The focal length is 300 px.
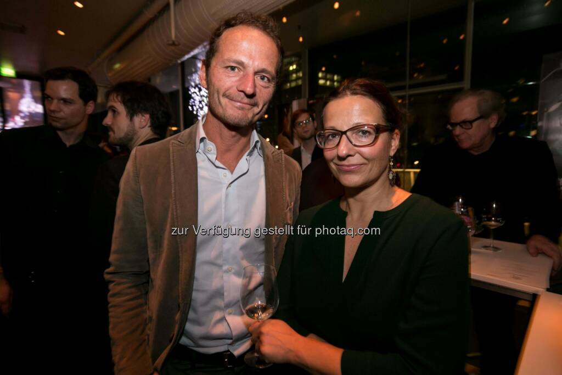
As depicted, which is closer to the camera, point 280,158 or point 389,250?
point 389,250

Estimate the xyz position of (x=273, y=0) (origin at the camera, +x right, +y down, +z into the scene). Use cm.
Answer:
(-8, -198, 316)

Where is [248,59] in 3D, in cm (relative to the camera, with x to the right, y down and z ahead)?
(-15, -59, 137)

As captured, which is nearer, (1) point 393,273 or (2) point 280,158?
(1) point 393,273

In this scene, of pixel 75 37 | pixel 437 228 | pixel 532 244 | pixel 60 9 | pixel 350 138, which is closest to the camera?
pixel 437 228

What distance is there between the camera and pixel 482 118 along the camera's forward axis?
262 cm

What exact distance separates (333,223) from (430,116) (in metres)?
4.45

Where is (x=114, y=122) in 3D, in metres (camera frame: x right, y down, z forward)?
(-1.31, -0.51, 2.35)

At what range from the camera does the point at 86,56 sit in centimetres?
655

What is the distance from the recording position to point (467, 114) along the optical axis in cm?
266

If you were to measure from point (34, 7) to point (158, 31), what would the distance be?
67.8 inches

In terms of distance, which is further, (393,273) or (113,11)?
(113,11)

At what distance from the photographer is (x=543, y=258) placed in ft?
7.13

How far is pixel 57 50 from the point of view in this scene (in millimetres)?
6000

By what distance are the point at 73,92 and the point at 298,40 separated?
418 cm

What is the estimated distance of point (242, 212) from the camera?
146 centimetres

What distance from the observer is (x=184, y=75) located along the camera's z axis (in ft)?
24.5

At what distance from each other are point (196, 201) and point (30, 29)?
5.95 metres

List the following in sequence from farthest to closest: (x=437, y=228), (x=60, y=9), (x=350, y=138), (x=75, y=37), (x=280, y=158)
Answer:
(x=75, y=37) > (x=60, y=9) > (x=280, y=158) > (x=350, y=138) > (x=437, y=228)

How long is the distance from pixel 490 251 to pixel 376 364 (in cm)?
191

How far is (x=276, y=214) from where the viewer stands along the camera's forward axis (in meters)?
1.50

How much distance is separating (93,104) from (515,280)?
11.7ft

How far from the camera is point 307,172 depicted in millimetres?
2525
